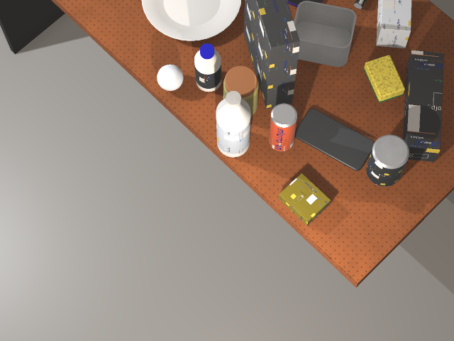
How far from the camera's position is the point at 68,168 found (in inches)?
114.77

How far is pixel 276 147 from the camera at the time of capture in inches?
83.93

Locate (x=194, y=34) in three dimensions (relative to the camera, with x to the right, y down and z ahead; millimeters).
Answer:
(-71, -299, 2236)

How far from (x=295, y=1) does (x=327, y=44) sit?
17.8 centimetres

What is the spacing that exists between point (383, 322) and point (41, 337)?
924 millimetres

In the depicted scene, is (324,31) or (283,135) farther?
(324,31)

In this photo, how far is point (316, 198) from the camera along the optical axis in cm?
208.2

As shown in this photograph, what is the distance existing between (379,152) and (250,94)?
0.288 m

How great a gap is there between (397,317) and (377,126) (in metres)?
0.775

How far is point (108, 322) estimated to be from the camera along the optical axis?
108.32 inches

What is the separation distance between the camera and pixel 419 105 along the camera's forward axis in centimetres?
211.5

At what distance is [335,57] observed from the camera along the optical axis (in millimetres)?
2182

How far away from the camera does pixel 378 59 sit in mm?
2193

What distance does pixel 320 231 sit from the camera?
2.085 meters

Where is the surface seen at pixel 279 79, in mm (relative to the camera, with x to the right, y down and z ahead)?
(106, -185, 2063)

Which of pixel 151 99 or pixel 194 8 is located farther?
pixel 151 99

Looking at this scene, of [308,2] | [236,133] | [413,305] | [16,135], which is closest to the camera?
[236,133]
